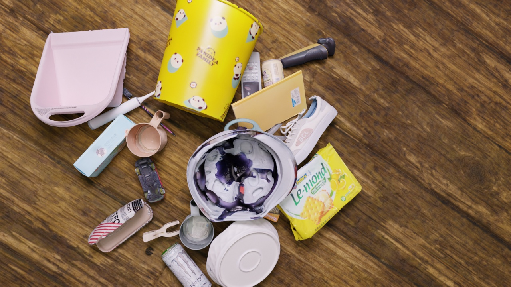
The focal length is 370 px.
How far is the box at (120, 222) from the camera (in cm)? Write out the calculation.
Edge pixels: (90, 244), (146, 202)
Physical size ≈ 17.9 cm
Size in the image = √((146 - 90)² + (244 - 202)²) = 70 px
Depth = focal length × physical size / size in the image = 370 × 17.9 / 70 = 94.6 cm
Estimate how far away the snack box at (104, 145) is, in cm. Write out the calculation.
Edge pixels: (130, 119), (81, 173)
Physical size ≈ 18.6 cm
Size in the image = √((130 - 81)² + (173 - 119)²) = 73 px
Depth = focal length × physical size / size in the image = 370 × 18.6 / 73 = 94.3 cm
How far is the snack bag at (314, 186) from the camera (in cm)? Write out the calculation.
Edge pixels: (287, 218), (346, 165)
Physical size ≈ 21.6 cm
Size in the image = √((346 - 287)² + (218 - 165)²) = 79 px
Depth = focal length × physical size / size in the image = 370 × 21.6 / 79 = 101.2 cm
